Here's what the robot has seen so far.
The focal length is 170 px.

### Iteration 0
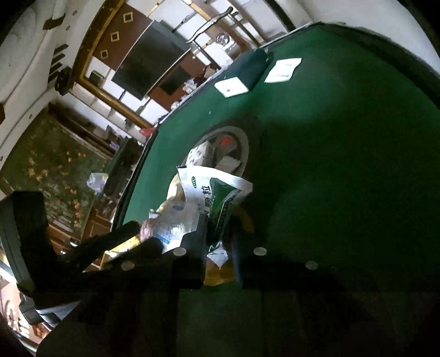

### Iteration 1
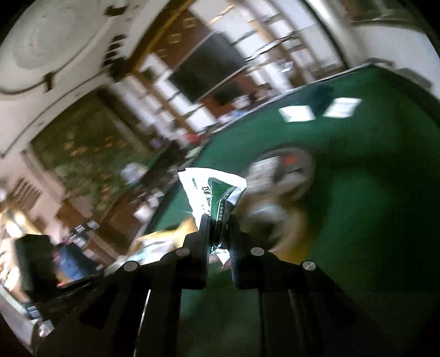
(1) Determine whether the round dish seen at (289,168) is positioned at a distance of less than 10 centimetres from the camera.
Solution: no
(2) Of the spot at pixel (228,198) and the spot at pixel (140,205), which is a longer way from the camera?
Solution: the spot at pixel (140,205)
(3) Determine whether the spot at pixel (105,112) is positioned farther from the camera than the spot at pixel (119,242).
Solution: yes
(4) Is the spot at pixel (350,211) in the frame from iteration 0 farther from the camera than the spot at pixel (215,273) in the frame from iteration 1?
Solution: no
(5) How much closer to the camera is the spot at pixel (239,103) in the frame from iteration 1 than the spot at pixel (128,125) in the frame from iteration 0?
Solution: 61.6 centimetres
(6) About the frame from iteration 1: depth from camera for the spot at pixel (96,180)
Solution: 309.2 centimetres
